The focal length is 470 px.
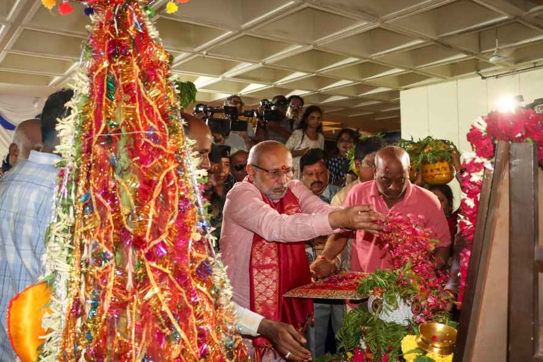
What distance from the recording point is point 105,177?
4.22 feet

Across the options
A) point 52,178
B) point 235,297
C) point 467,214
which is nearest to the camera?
point 467,214

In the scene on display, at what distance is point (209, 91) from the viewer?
871 cm

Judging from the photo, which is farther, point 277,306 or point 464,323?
point 277,306

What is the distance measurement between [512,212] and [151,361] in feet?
3.40

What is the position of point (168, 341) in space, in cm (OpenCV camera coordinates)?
(-29, 45, 131)

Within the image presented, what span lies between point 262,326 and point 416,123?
7804mm

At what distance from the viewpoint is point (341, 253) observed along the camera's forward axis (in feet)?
13.2

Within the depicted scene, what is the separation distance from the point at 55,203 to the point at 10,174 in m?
0.81

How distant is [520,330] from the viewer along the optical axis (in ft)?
3.74

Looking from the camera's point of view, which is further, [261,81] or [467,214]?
[261,81]

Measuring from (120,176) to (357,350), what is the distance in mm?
1457

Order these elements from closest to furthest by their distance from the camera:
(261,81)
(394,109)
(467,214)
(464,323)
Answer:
1. (464,323)
2. (467,214)
3. (261,81)
4. (394,109)

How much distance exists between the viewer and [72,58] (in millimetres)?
6422

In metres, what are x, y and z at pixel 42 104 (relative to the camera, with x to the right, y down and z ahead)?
(-4.15, -1.39, 8.53)

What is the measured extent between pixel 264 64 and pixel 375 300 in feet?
17.9

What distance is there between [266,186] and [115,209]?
167cm

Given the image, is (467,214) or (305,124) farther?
(305,124)

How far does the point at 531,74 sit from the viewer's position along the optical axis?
7562 mm

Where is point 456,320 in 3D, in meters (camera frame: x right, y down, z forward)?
(0.83, 0.63, 2.12)

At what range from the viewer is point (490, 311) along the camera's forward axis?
1267 millimetres

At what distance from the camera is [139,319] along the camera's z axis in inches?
50.4

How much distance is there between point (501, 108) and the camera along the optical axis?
1377 mm
